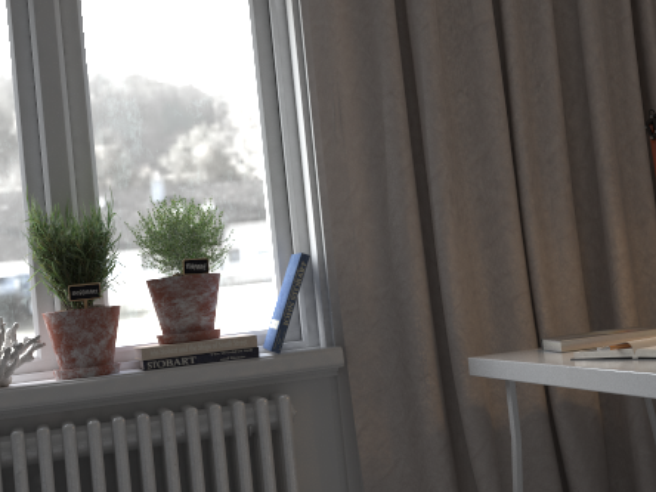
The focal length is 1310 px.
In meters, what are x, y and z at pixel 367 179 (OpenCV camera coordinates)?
(0.09, -0.14, 2.86)

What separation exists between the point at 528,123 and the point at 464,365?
22.3 inches

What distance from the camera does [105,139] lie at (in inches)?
117

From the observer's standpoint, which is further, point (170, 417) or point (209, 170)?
point (209, 170)

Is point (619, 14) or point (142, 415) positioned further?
point (619, 14)

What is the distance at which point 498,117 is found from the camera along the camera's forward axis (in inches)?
113

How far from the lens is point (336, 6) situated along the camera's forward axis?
9.35 feet

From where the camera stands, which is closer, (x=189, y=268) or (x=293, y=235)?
(x=189, y=268)

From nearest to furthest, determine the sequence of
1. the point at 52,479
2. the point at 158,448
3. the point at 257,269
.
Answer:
the point at 52,479 < the point at 158,448 < the point at 257,269

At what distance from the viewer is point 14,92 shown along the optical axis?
2910 mm

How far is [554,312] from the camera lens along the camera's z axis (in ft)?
9.43

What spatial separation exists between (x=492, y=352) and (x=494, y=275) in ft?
0.55

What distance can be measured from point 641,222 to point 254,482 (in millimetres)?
1034

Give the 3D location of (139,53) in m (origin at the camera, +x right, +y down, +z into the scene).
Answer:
(-0.42, -0.43, 2.99)

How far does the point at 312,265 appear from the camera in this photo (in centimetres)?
298

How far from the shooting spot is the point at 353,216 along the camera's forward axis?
2.85 meters

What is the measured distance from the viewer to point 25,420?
110 inches

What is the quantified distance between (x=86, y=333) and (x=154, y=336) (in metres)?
0.24

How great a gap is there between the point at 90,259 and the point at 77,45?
0.50 metres

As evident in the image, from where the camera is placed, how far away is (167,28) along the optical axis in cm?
300

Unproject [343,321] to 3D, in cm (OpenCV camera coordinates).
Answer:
(4, 16, 285)

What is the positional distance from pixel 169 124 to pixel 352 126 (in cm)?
43

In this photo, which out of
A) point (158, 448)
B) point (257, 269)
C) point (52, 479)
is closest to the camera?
point (52, 479)
